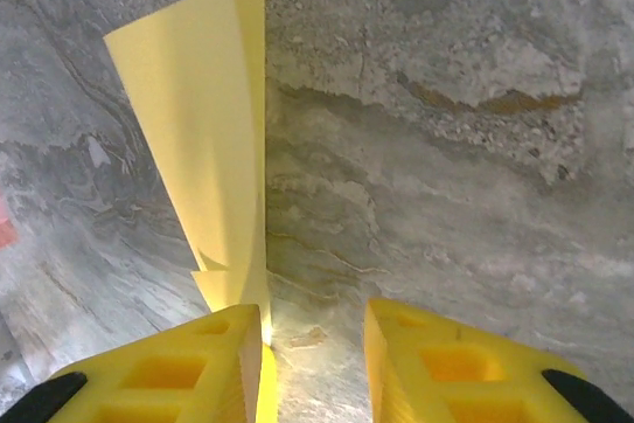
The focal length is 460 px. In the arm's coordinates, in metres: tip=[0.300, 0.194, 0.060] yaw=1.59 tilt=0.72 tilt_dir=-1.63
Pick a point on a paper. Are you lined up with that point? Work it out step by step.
Paper: at (208, 104)
Spot straight below the gripper: (421, 231)
Offset right in the picture ≈ -0.083 m
Offset up in the picture ≈ 0.023 m
Picture right, in the arm's axes = (cos(yaw), sin(yaw)) = (cos(1.59), sin(1.59)) = (-0.019, 1.000)
Picture up, in the arm's axes = (-sin(yaw), cos(yaw)) = (-1.000, -0.019)
Move = offset right × picture right + offset up × picture up = -0.083 × (-0.019, 1.000) + 0.023 × (-1.000, -0.019) = (-0.021, -0.083) m
Goal = tip + move = (0.300, 0.194) + (-0.021, -0.083) = (0.279, 0.111) m
Distance to move = √((-0.021)² + (-0.083)²) = 0.086 m
Lined up (within 0.02 m)? 0.086 ≥ 0.02, so no
